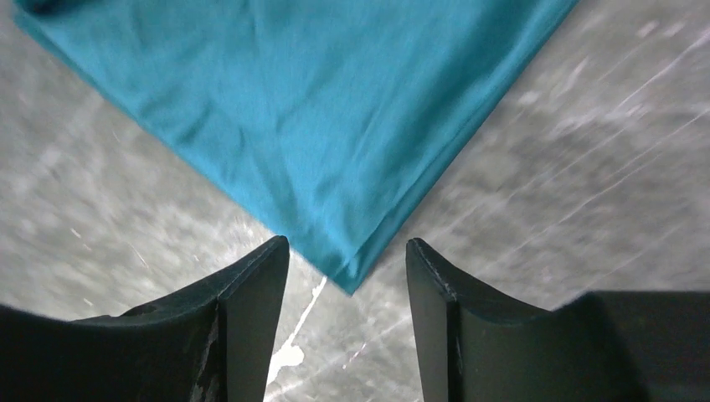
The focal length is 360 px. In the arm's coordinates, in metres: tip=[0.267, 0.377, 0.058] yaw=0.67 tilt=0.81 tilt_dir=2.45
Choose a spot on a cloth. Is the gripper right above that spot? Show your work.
Cloth: pixel (319, 100)
Where the gripper would land: (368, 228)
Offset right in the picture ≈ -0.025 m
Offset up in the picture ≈ 0.066 m
Picture right, in the arm's axes = (cos(yaw), sin(yaw)) = (cos(0.67), sin(0.67)) = (0.784, 0.621)
Picture up, in the arm's axes = (-sin(yaw), cos(yaw)) = (-0.621, 0.784)
Move = offset right · picture right + offset up · picture up = -0.025 · (0.784, 0.621) + 0.066 · (-0.621, 0.784) = (-0.061, 0.036) m
Target = tip + move = (0.267, 0.377) + (-0.061, 0.036) = (0.206, 0.413) m
Length of the move = √((-0.061)² + 0.036²) = 0.071 m
Lined up (within 0.02 m)? 0.071 ≥ 0.02, so no
